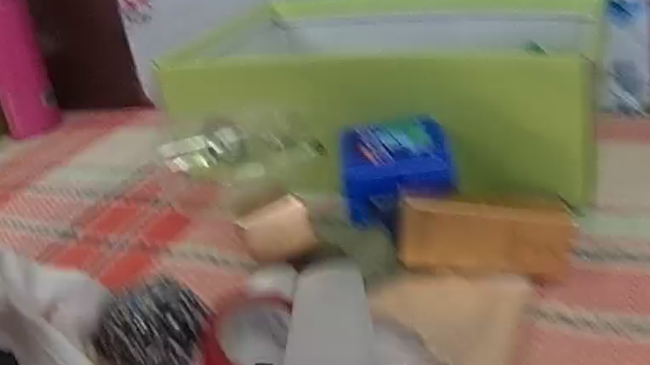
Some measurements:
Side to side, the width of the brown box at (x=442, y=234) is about 31 millimeters.
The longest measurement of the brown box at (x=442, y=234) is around 81 millimeters.
